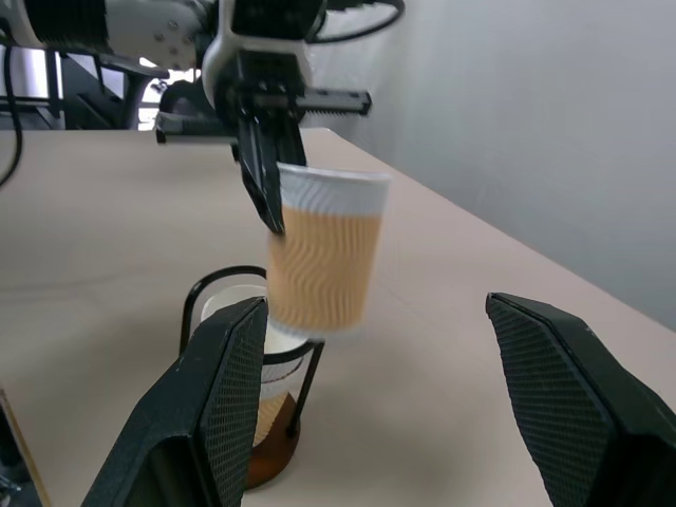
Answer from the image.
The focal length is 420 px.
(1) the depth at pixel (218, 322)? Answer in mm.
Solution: That's 82 millimeters.
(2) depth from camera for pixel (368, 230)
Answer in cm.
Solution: Looks like 21.5 centimeters.
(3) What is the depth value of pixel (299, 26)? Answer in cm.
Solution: Roughly 21.6 centimeters from the viewpoint.
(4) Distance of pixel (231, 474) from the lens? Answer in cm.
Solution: 7.2 centimeters or so.
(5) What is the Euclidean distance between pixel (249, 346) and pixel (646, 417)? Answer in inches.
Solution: Best guess: 2.7 inches.
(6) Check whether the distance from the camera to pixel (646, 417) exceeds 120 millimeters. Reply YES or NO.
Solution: NO
